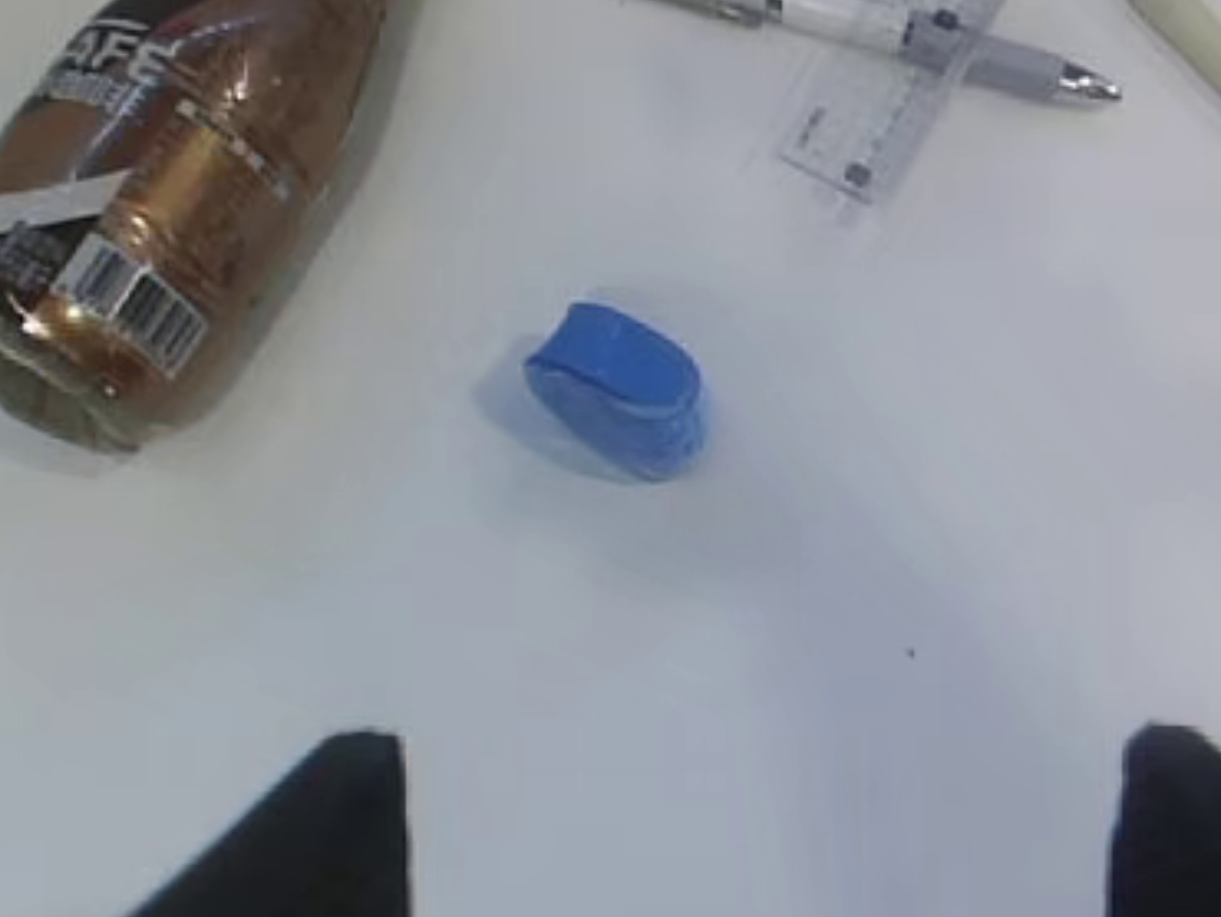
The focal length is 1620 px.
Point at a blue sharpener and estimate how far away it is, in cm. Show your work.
Position in the image: (612, 384)
Edge pixels: (551, 330), (702, 453)
Size in the image = √((702 - 551)² + (453 - 330)²) = 195 px
Real size ≈ 4.3 cm
Depth = focal length · real size / size in the image = 1620 · 4.3 / 195 = 35.7 cm
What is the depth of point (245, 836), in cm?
10.0
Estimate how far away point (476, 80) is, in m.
0.39
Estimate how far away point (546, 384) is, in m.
0.34
